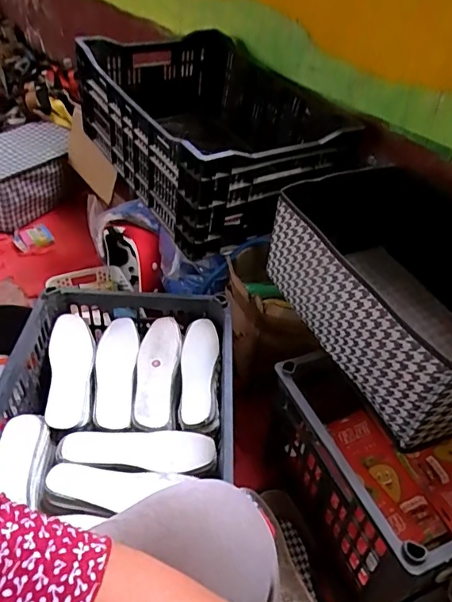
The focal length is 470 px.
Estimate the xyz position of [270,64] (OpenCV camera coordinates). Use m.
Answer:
(0.113, -0.596, 1.196)

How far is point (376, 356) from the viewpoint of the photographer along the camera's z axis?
0.648 metres

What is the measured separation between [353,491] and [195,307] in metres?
0.416

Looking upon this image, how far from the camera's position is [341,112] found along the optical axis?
104.1 cm

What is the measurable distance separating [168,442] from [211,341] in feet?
0.708

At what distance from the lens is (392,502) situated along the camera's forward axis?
0.797 m

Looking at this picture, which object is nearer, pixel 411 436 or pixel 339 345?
pixel 411 436

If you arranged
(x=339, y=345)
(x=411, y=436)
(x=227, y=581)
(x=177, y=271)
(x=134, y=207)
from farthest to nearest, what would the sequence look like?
(x=134, y=207)
(x=177, y=271)
(x=339, y=345)
(x=411, y=436)
(x=227, y=581)

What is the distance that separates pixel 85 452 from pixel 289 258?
44.2 centimetres

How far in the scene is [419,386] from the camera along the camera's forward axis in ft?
1.950

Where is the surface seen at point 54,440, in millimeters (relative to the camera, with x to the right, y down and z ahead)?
(-260, 212, 719)

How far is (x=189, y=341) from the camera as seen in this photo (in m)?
0.868

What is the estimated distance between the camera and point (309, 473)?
0.772 m

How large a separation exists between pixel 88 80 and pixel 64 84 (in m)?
0.594

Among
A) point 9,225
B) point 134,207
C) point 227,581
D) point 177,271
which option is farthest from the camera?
point 9,225

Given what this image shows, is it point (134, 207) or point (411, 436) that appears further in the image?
point (134, 207)

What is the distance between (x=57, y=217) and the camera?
1.577m

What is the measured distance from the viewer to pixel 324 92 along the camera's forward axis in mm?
1081

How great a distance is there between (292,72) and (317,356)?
721 millimetres

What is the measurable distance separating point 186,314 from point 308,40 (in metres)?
0.675

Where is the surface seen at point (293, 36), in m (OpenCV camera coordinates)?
(0.153, -0.598, 1.074)

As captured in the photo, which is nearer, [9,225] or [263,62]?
[263,62]

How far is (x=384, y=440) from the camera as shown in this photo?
0.882m
